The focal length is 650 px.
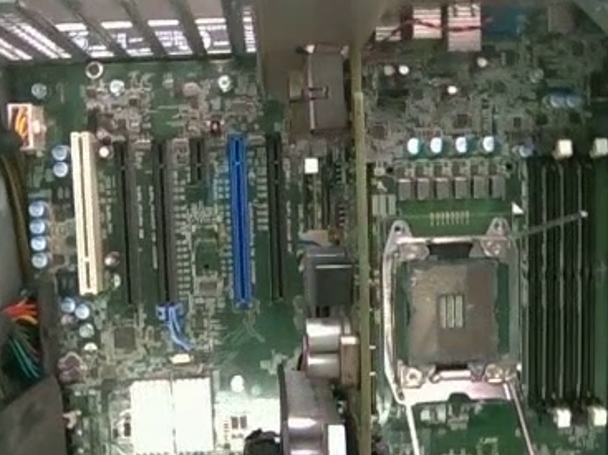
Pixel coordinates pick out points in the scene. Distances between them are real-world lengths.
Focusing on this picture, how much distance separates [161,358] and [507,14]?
0.26 meters

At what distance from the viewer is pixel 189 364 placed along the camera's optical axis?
356 millimetres

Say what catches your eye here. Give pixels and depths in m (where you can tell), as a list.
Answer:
- open CPU socket [449, 311]: 0.364 m
- gpu [358, 283]

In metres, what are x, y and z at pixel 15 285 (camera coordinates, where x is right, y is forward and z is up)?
(-0.154, 0.340, -0.031)

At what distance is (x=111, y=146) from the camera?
34.7 cm

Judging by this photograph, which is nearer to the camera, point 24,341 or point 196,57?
point 24,341

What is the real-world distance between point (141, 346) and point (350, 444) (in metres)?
0.26

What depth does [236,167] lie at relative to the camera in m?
0.35

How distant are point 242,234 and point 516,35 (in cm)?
18.3

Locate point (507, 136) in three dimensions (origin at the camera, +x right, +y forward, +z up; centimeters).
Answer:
(11.2, 36.4, 5.0)

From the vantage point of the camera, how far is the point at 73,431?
1.165 ft

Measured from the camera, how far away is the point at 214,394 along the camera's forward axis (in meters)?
0.36

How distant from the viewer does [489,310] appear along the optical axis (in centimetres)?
36.5

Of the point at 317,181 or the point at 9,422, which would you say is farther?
the point at 317,181

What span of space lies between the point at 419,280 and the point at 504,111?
10.4 cm

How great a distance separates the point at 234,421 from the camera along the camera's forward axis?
1.178ft

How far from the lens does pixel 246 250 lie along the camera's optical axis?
35.0cm

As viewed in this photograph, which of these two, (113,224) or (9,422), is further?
(113,224)
